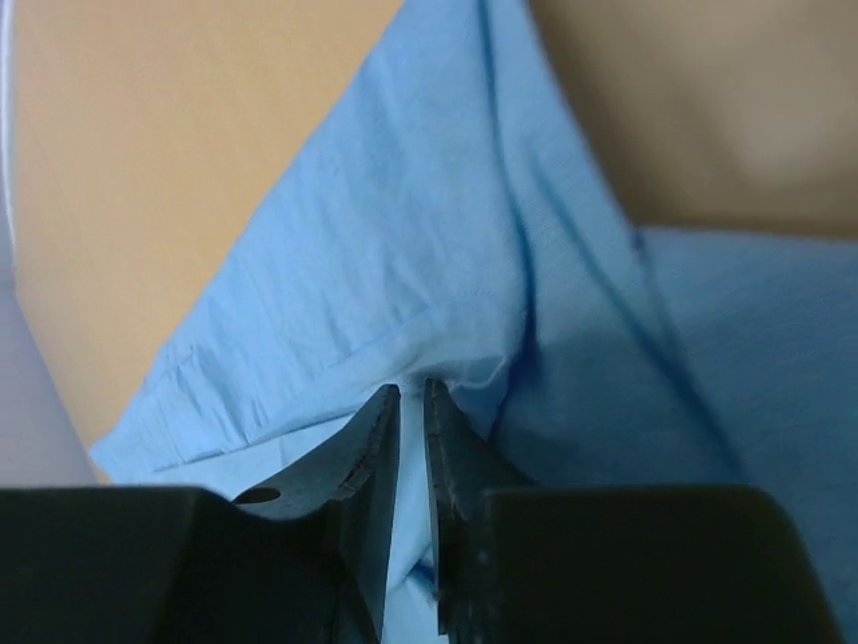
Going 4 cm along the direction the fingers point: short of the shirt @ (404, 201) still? No.
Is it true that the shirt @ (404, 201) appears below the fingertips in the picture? No.
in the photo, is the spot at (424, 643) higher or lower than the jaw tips Lower.
